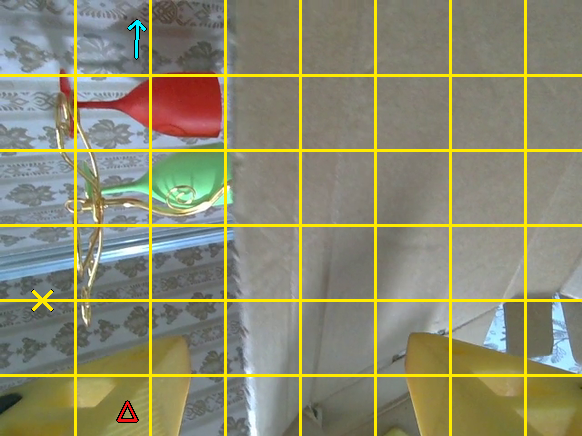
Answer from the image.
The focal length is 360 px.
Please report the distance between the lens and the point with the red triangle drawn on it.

62 mm.

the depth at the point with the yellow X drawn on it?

746 mm.

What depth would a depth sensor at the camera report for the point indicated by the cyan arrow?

423 mm.

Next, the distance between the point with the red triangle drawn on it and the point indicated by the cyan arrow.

478 mm.

